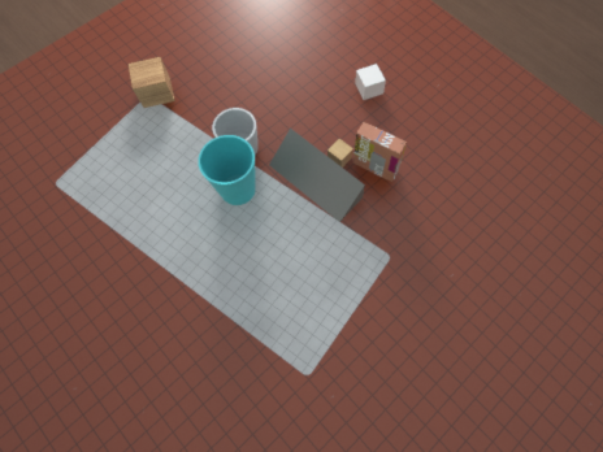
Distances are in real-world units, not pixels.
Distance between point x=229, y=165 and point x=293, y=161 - 9.9 centimetres
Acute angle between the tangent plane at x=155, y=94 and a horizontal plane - 90°
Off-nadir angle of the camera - 22°
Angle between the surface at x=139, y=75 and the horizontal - 0°
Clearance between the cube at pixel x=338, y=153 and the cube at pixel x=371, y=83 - 10.4 centimetres
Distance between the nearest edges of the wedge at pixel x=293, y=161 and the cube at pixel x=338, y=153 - 1.6 centimetres
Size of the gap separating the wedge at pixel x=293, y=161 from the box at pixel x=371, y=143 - 3.7 centimetres
